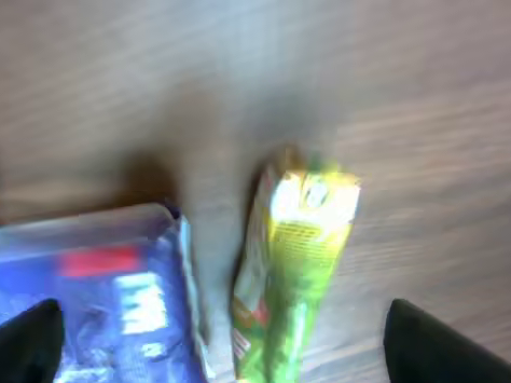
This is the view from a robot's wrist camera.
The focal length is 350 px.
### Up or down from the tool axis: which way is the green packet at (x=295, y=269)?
down

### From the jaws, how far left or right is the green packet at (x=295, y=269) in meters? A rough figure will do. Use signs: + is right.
0.04

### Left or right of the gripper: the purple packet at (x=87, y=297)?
left

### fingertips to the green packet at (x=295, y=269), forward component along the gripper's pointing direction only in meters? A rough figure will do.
0.06

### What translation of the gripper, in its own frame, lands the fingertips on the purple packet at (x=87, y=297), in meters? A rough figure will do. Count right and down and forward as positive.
-0.06, 0.05, 0.06

